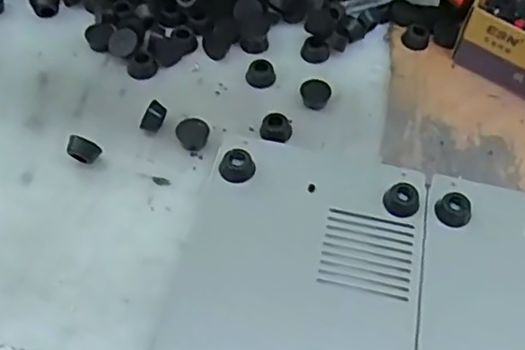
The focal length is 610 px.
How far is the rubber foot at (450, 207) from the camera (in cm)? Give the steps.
Edges: (434, 209), (471, 209)
True size ≈ 2.6 cm
Size in the image = 471 - 434 = 37 px
Distance = focal length · true size / size in the image = 610 · 2.6 / 37 = 42.9 cm
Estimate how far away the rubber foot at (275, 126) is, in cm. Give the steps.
Edges: (259, 128), (292, 128)
True size ≈ 2.5 cm
Size in the image = 292 - 259 = 33 px
Distance = focal length · true size / size in the image = 610 · 2.5 / 33 = 46.2 cm
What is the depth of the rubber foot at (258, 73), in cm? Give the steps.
Edges: (245, 75), (276, 75)
True size ≈ 2.6 cm
Size in the image = 276 - 245 = 31 px
Distance = focal length · true size / size in the image = 610 · 2.6 / 31 = 51.2 cm
